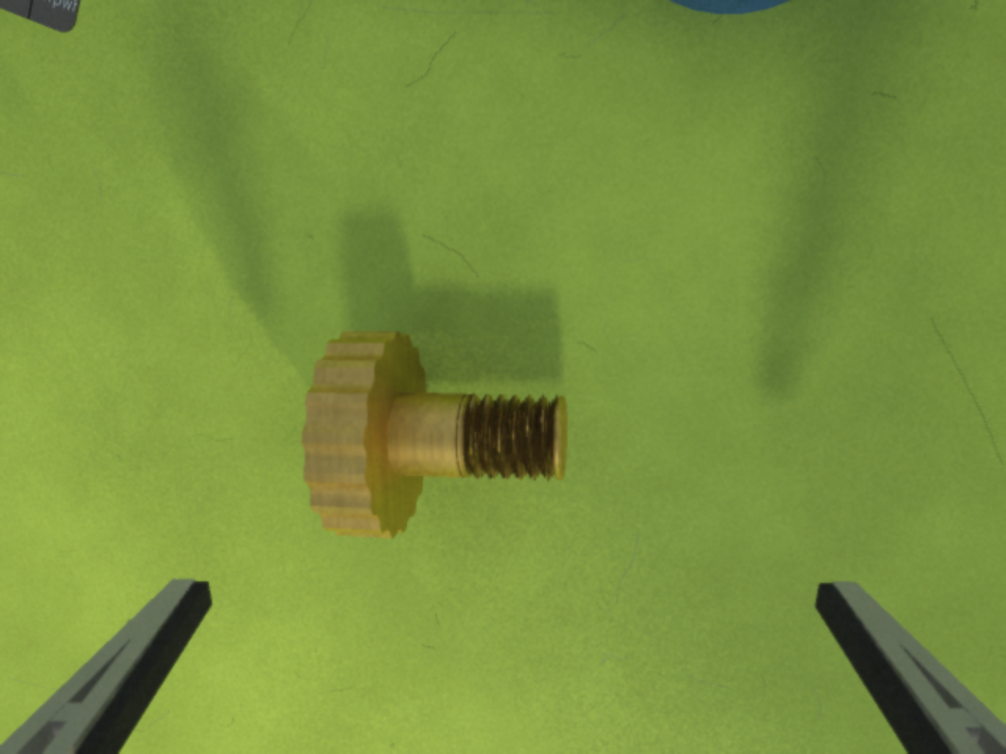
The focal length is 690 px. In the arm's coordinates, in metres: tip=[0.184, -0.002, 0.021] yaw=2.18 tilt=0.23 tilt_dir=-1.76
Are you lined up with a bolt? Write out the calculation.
Bolt: at (411, 434)
Where the gripper would land: (541, 501)
Error right in the picture ≈ -0.020 m
Error up in the picture ≈ 0.021 m
Picture right, in the arm's axes = (cos(yaw), sin(yaw)) = (cos(2.18), sin(2.18)) = (-0.572, 0.820)
Picture up, in the arm's axes = (-sin(yaw), cos(yaw)) = (-0.820, -0.572)
Move = error right × picture right + error up × picture up = -0.020 × (-0.572, 0.820) + 0.021 × (-0.820, -0.572) = (-0.006, -0.028) m
New position = tip + move = (0.184, -0.002) + (-0.006, -0.028) = (0.178, -0.030) m
Length of the move = √((-0.006)² + (-0.028)²) = 0.029 m
Lined up (within 0.02 m)? 0.029 ≥ 0.02, so no
